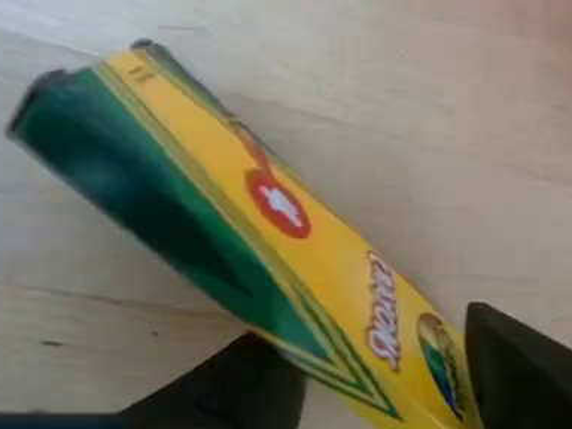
Say how far the tool tip is from the yellow crayon packet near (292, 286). In centimetres, please.
Answer: 4.3cm
